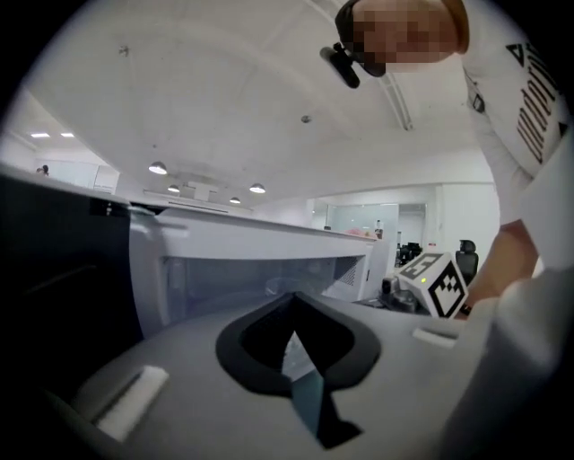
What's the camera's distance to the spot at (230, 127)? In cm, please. 304.4
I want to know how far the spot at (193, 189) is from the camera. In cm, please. 559.3
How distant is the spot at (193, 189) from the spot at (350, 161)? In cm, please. 667.3
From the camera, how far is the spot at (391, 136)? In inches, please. 88.4
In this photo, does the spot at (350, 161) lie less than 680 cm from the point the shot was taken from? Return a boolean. true
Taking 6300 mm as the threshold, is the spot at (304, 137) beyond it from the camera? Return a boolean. false
